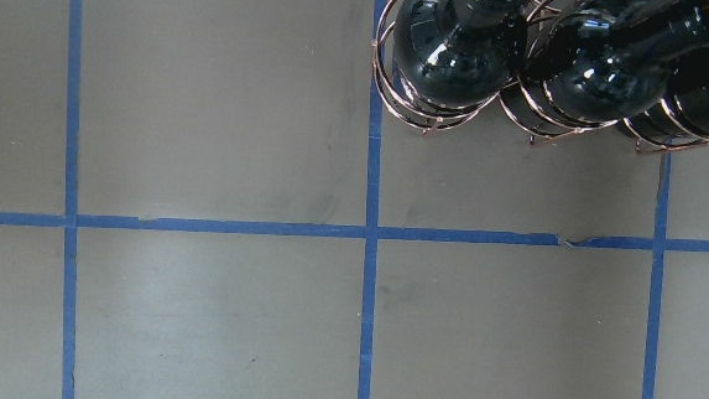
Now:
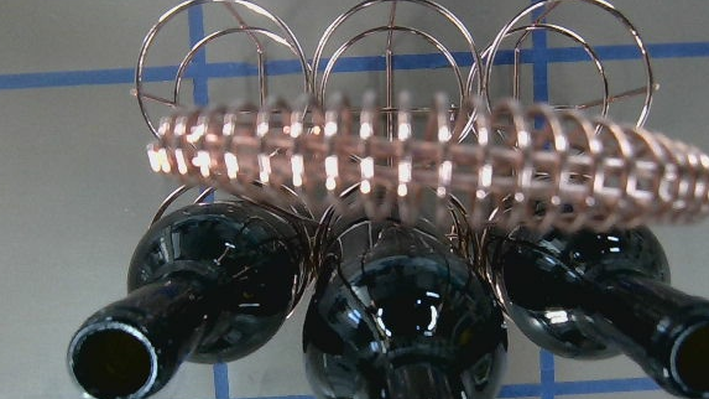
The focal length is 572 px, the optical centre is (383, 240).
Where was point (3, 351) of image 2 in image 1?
[180, 164]
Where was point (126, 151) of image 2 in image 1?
out of view
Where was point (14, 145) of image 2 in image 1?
out of view
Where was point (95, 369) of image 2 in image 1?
out of view
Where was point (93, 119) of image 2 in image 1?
out of view
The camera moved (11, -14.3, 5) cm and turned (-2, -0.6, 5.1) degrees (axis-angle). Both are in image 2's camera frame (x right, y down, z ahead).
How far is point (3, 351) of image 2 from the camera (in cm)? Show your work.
Same point in image 1: (180, 164)
Lens distortion: small
With the camera's turn undone = (180, 164) rotated by (2, 0.6, -5.1) degrees = (179, 162)
Disparity in y = 162 - 351 = -189 px
Pixels from centre = 162 - 240 = -78 px
Depth = (focal length * move down - pixels from centre * move ahead) / disparity = (572 * (-14.3) - (-78) * 5) / (-189) = (-8179.6 - (-390)) / (-189) = -7789.6 / (-189) = 41.2 cm
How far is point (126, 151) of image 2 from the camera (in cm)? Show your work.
Same point in image 1: out of view, so can't triangulate
Depth ~ 39.9 cm
